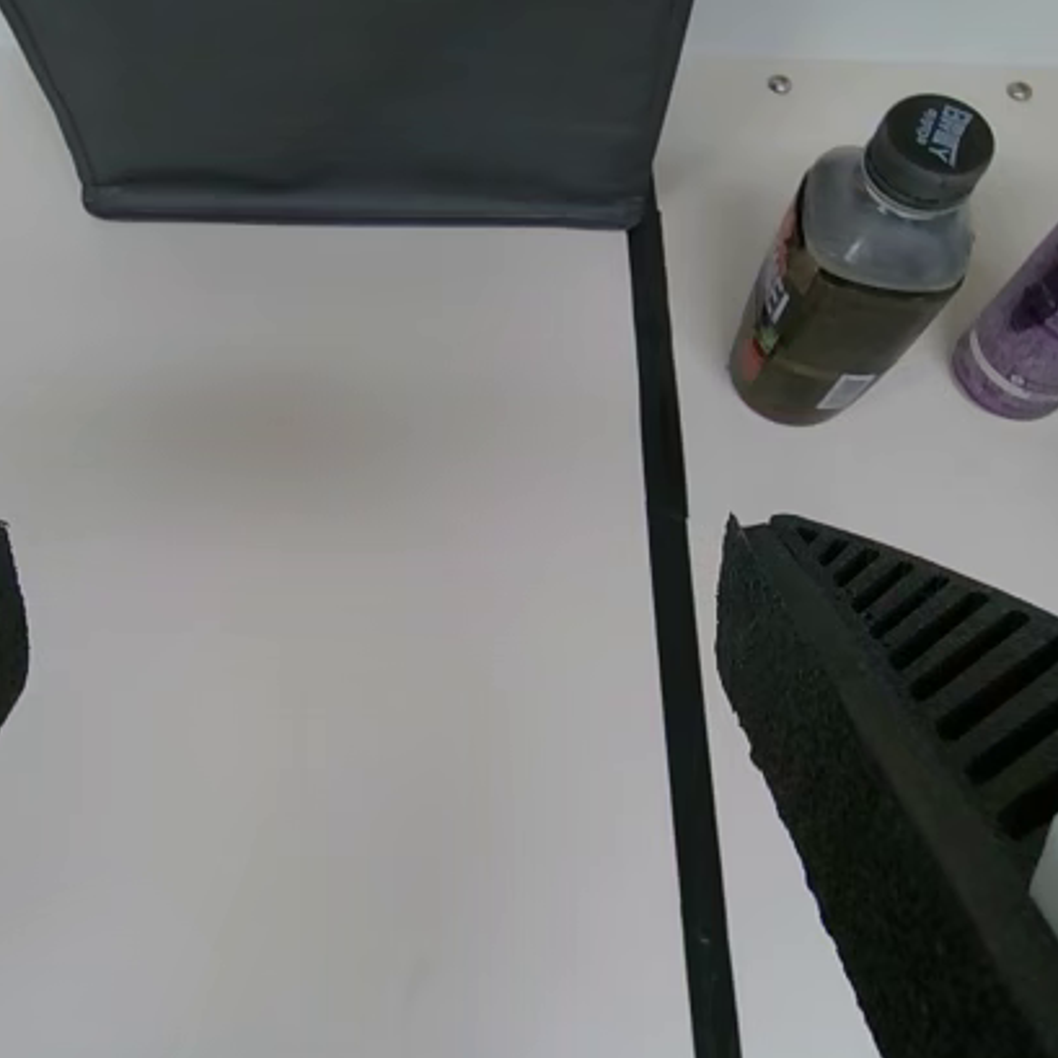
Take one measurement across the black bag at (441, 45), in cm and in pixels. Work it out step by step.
Actual size ≈ 29.3 cm
Edge pixels: (21, 45), (679, 45)
Size in pixels = 679 − 21 = 658 px
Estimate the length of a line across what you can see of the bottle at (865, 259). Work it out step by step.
Actual size ≈ 6.8 cm
Edge pixels: (785, 222), (947, 298)
Size in pixels = √((947 − 785)² + (298 − 222)²) = 179 px
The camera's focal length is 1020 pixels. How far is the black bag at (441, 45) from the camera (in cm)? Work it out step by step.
Depth = focal length × actual size ÷ size in pixels = 1020 × 29.3 ÷ 658 = 45.4 cm
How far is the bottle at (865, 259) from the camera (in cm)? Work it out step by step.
Depth = focal length × actual size ÷ size in pixels = 1020 × 6.8 ÷ 179 = 38.7 cm
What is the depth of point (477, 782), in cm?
42.1
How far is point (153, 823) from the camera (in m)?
0.411
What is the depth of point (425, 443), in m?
0.488
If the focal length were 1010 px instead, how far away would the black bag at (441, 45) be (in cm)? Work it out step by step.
Depth = focal length × actual size ÷ size in pixels = 1010 × 29.3 ÷ 658 = 45.0 cm
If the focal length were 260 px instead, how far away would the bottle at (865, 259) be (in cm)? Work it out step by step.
Depth = focal length × actual size ÷ size in pixels = 260 × 6.8 ÷ 179 = 9.9 cm
